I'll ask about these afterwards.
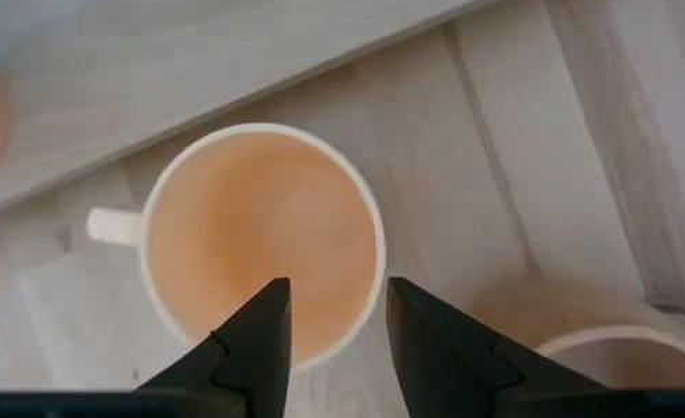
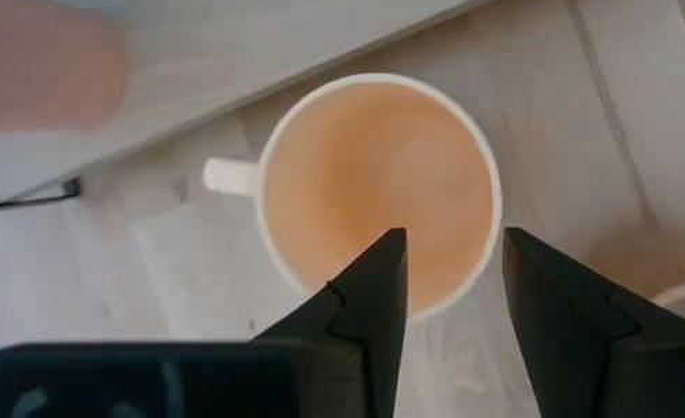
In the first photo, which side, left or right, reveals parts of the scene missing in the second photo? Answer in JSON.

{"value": "right"}

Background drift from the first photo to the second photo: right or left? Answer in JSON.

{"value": "right"}

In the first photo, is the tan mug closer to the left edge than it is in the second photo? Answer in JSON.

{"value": "yes"}

